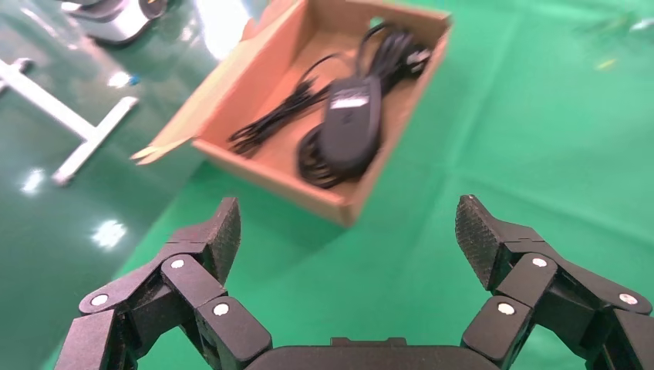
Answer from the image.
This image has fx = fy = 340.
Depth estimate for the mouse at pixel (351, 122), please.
0.330 m

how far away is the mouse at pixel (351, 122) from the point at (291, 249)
0.136 m

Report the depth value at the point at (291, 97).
0.407 m

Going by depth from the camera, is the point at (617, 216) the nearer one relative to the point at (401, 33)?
yes

